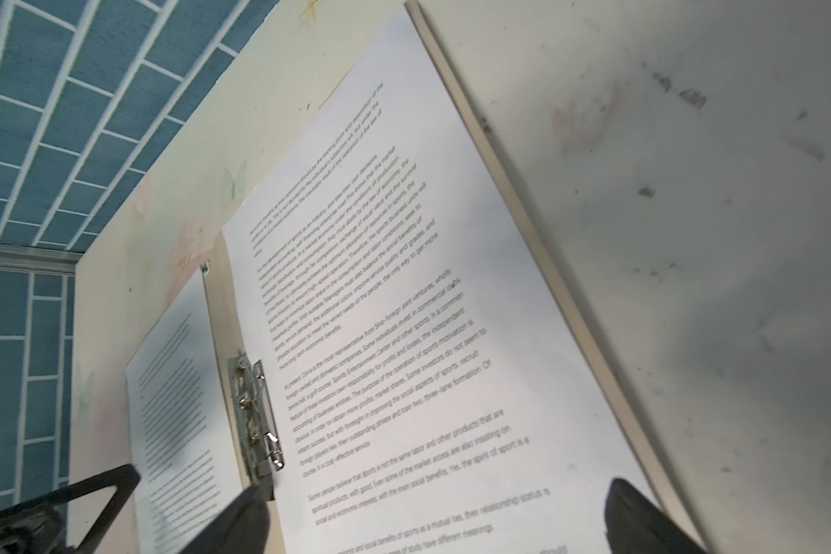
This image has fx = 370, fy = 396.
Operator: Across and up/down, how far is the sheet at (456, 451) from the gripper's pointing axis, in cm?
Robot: 1.4 cm to the right and 5.0 cm down
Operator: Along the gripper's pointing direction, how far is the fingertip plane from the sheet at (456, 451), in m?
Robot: 0.058 m
